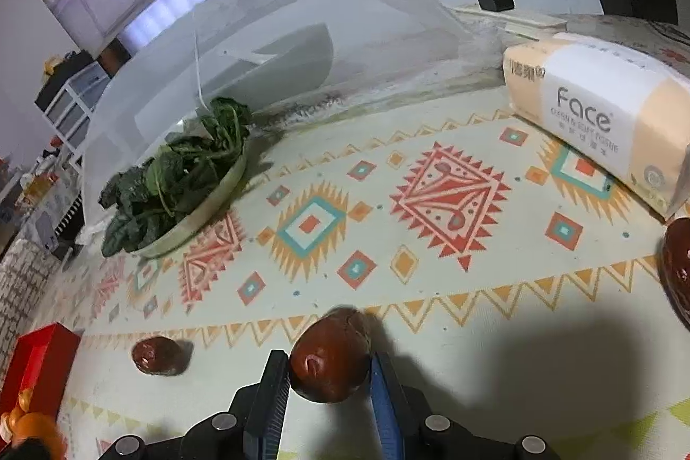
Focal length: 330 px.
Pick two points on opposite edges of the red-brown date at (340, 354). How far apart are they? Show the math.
Actual span: about 3.1 cm
Edges: (289, 359), (372, 352)
Span in pixels = sqrt((372 - 289)^2 + (359 - 352)^2) = 83 px
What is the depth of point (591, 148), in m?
0.127
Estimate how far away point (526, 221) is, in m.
0.143
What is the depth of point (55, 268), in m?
0.681
